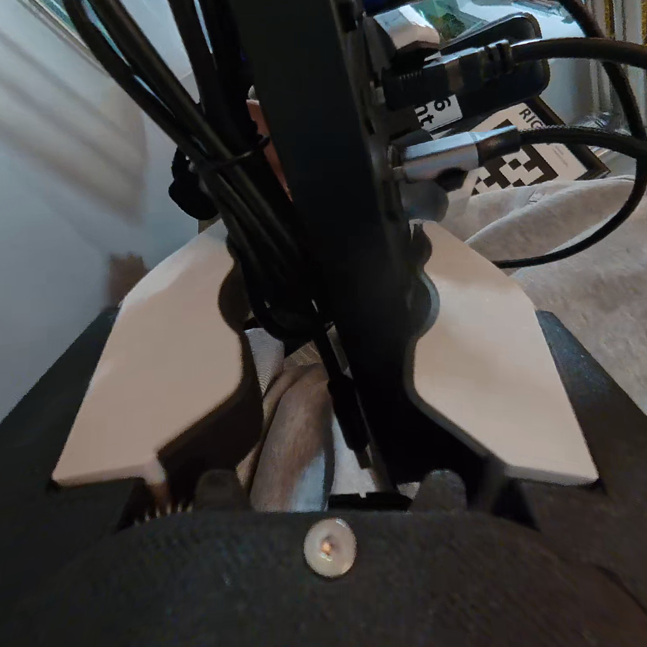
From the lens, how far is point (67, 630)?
0.051 meters

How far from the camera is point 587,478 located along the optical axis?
0.064m

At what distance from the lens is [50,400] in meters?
0.076

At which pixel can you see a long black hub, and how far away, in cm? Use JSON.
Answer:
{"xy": [300, 79], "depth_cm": 8.1}

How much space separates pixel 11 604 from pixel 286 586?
0.031 m

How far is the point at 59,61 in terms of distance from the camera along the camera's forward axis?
227 millimetres

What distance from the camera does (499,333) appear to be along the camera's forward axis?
8.4 cm

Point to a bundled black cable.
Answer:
(131, 45)

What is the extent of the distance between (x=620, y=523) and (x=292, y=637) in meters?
0.043

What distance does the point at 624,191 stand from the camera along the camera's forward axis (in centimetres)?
29.7

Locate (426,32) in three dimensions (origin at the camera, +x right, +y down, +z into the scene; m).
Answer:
(0.028, -0.079, 0.104)

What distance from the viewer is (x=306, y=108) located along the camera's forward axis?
0.275ft

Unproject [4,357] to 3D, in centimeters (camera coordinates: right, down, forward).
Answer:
(-8.9, 0.7, 12.8)

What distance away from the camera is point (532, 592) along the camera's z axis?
0.169ft
